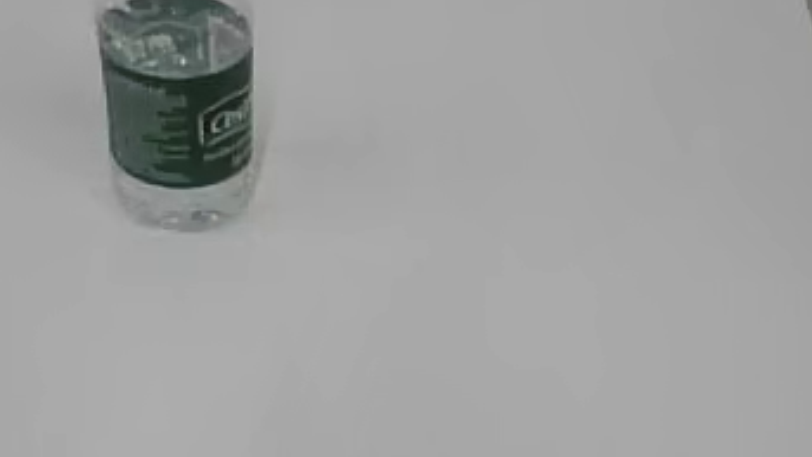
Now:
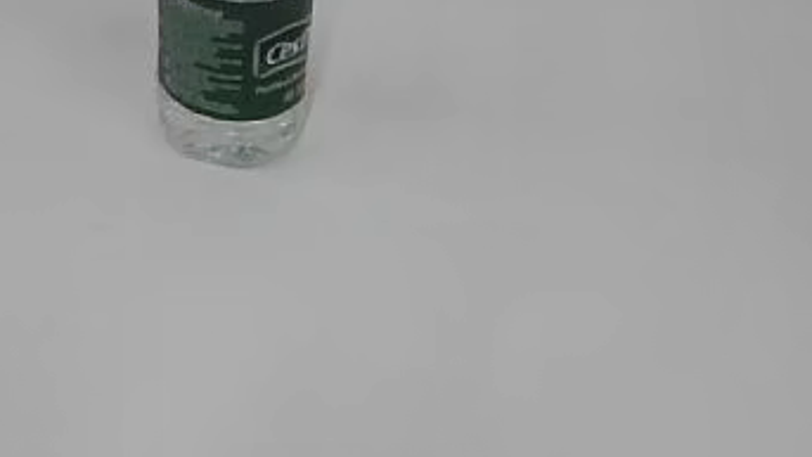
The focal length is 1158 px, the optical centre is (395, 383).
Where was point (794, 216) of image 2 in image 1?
[732, 230]
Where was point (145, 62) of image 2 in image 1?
[96, 142]
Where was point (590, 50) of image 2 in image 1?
[524, 90]
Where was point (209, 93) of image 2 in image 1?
[160, 164]
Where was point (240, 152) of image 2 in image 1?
[195, 216]
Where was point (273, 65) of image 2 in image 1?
[218, 133]
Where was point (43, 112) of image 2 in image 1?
[3, 197]
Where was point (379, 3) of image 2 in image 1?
[319, 64]
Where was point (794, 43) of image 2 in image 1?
[718, 66]
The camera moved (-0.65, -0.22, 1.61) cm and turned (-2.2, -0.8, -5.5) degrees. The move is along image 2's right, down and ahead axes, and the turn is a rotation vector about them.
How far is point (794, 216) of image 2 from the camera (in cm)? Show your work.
In image 1: (732, 230)
Lens distortion: small
With the camera's turn undone = (732, 230) rotated by (2.2, 0.8, 5.5) degrees = (767, 218)
Parallax in x = 767 − 794 = -27 px
Pixels from centre = 767 − 395 = 372 px
Depth = (focal length × move right − pixels from centre × move ahead) ÷ parallax = (1158 × (-0.65) − 372 × 1.61) ÷ (-27) = (-752.7 − 598.92) ÷ (-27) = -1351.62 ÷ (-27) = 50.1 cm
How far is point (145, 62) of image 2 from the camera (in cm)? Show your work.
In image 1: (96, 142)
Lens distortion: small
With the camera's turn undone = (96, 142) rotated by (2.2, 0.8, 5.5) degrees = (137, 69)
Parallax in x = 137 − 145 = -8 px, too small to triangulate
Depth by eye ≈ 50.4 cm
